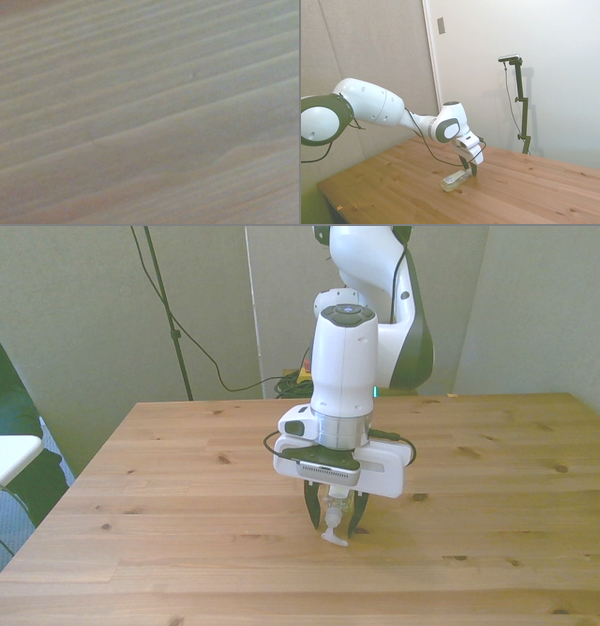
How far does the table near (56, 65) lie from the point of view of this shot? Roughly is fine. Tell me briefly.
16 cm.
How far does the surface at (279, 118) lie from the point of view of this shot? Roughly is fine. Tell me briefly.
16 cm.
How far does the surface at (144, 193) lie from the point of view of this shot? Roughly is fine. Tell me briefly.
15 cm.
